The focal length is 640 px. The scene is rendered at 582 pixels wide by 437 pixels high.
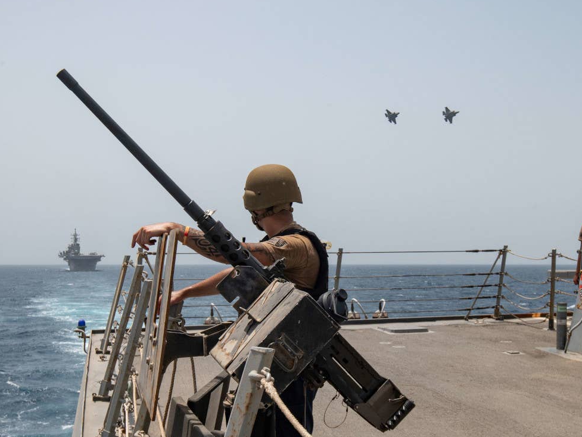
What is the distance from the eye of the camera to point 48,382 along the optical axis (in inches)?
848

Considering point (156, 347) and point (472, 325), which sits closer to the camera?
point (156, 347)

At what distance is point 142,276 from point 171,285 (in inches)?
107

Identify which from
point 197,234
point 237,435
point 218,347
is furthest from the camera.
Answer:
point 197,234

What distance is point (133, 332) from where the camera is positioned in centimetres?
398

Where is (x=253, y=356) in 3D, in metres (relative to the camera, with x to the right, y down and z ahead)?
(-0.12, 0.43, 1.96)

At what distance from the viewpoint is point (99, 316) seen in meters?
36.1

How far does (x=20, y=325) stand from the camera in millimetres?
39702

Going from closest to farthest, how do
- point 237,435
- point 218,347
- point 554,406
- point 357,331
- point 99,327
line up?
point 237,435
point 218,347
point 554,406
point 357,331
point 99,327

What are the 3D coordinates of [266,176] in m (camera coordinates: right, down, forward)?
(-0.12, -0.21, 3.13)

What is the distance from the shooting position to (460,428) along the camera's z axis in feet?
16.7

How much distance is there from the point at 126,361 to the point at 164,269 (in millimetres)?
1810

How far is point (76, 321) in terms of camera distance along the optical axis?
37.7m

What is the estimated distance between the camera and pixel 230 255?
2.70 metres

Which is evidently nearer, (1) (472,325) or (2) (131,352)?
(2) (131,352)

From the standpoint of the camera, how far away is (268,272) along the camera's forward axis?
266 cm

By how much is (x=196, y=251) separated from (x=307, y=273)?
1.70ft

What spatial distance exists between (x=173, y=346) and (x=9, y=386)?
2153cm

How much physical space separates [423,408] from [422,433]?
783 mm

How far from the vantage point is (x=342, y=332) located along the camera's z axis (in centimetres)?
984

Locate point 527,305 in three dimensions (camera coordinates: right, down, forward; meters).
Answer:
(21.73, 8.00, 58.46)

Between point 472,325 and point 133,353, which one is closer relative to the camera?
point 133,353

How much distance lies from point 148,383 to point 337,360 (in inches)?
30.1
